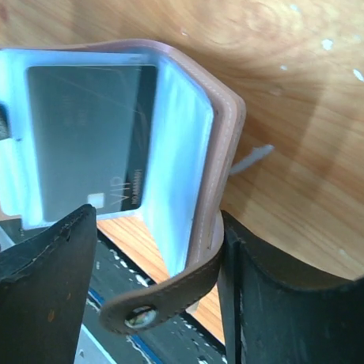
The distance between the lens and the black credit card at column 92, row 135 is 15.6 cm.
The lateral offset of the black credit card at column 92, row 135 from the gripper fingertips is 2.8 cm to the left.
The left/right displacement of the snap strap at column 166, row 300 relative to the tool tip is 0.6 cm to the right.
